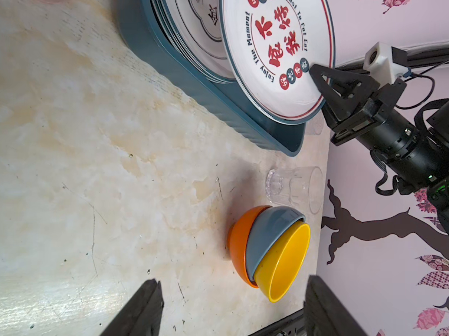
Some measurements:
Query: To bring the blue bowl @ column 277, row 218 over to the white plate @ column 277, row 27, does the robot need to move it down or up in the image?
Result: up
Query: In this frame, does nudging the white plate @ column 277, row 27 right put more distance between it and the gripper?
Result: yes
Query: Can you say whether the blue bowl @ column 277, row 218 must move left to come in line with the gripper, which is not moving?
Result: yes
